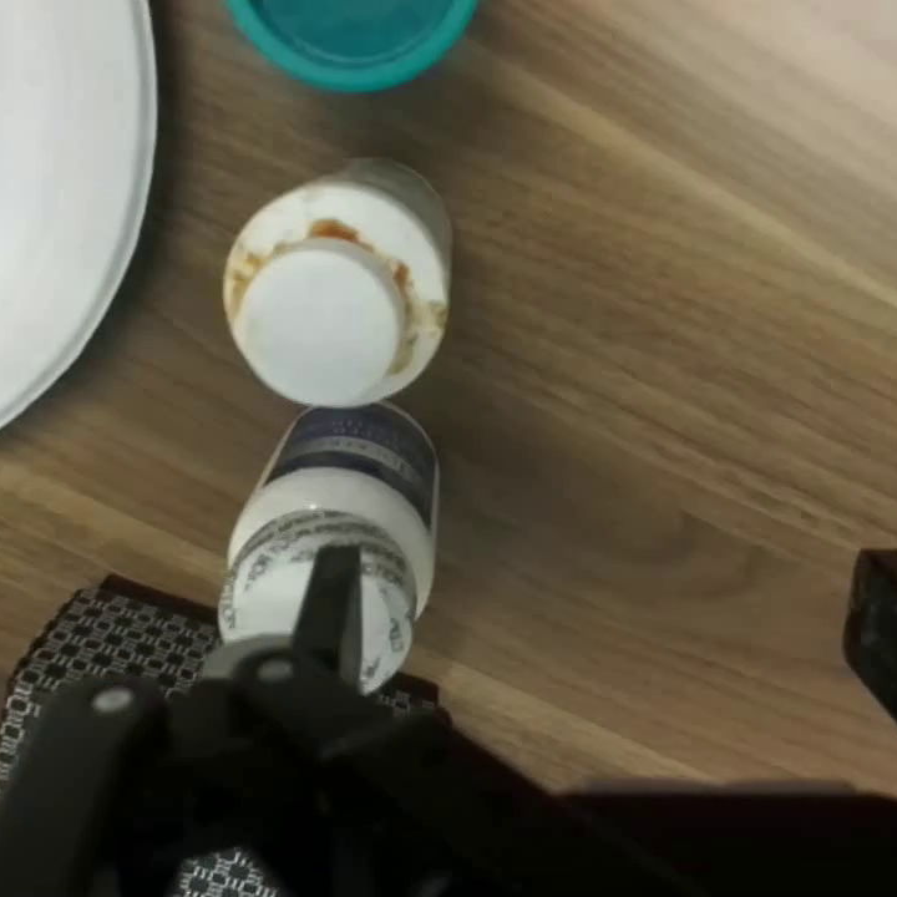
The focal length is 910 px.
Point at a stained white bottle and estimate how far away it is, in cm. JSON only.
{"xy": [335, 282], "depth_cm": 14.7}
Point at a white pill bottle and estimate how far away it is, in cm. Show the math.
Location: (346, 490)
Endpoints: (247, 502), (432, 568)
Span in pixels = sqrt((432 - 247)^2 + (568 - 502)^2) = 196 px
Real span ≈ 4.3 cm
Distance = focal length * real span / span in pixels = 910 * 4.3 / 196 = 20.0 cm
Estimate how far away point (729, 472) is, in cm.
25.9
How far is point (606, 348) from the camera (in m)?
0.248
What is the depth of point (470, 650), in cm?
28.4
